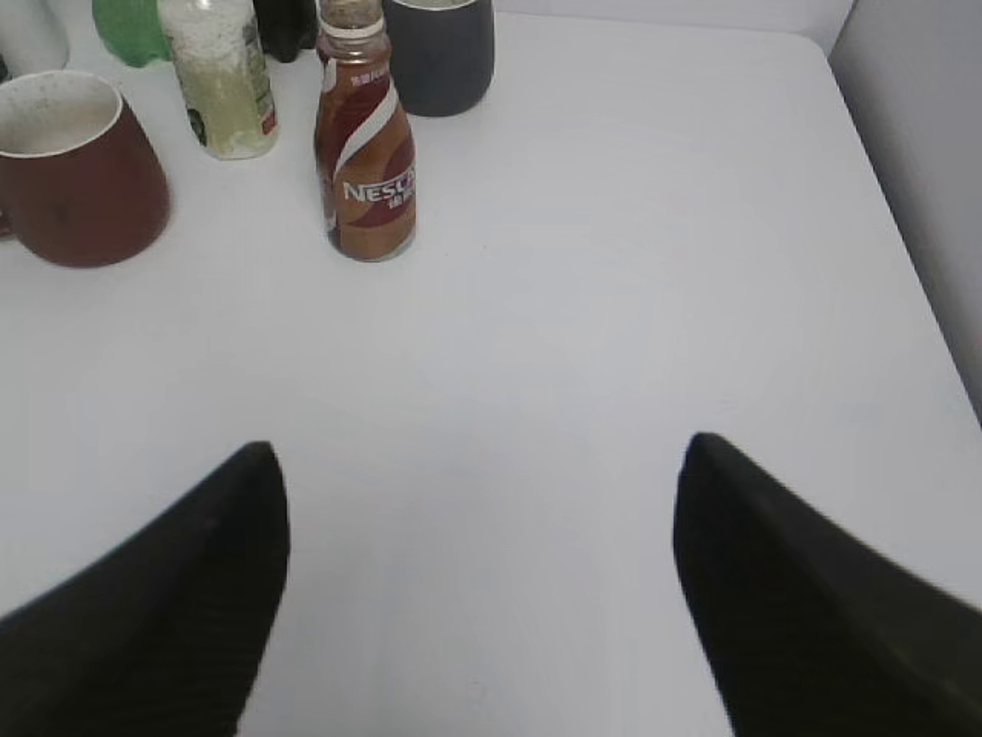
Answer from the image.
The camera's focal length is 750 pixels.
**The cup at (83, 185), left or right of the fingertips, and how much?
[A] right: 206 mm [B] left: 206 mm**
[B] left: 206 mm

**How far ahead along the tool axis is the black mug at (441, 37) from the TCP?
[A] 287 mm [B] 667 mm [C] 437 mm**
[C] 437 mm

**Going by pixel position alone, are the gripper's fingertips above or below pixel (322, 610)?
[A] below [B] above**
[B] above

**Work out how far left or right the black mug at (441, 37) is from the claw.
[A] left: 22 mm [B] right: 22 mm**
[A] left: 22 mm

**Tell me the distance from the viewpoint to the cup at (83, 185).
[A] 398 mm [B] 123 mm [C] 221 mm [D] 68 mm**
[A] 398 mm

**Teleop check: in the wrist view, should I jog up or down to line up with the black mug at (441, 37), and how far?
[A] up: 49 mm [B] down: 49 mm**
[A] up: 49 mm

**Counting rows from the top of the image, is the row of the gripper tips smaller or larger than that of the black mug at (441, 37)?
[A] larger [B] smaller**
[A] larger

